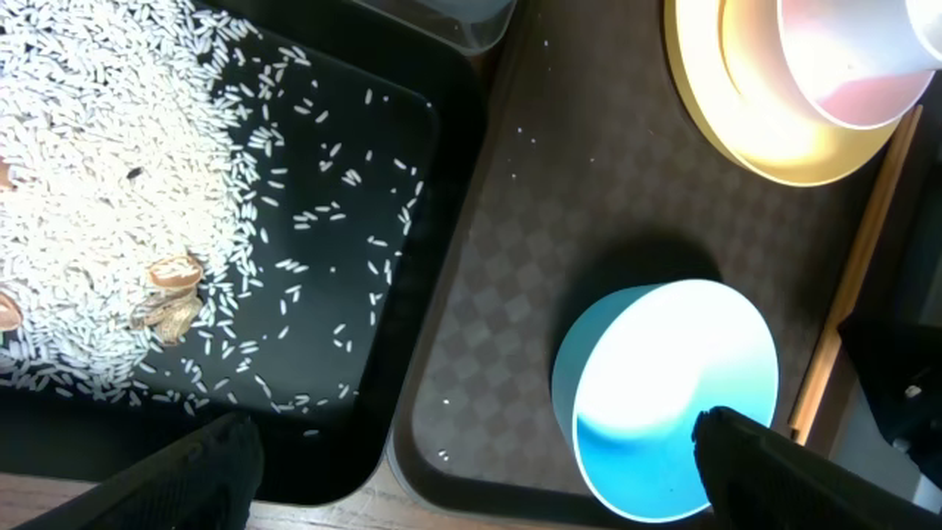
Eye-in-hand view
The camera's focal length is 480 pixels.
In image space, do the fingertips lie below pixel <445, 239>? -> Yes.
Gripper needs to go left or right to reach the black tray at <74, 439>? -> Left, I think.
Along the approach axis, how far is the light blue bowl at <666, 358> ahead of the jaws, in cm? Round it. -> 15 cm from the fingertips.
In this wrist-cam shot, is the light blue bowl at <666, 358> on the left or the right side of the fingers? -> That's right.
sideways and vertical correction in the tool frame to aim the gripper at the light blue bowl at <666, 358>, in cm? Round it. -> Move 11 cm right and 10 cm down.
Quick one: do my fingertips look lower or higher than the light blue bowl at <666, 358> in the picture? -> The fingertips are lower in the picture.
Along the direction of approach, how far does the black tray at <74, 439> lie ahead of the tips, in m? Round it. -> About 0.06 m.
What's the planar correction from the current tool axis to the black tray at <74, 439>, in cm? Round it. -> It's 15 cm left and 7 cm down.
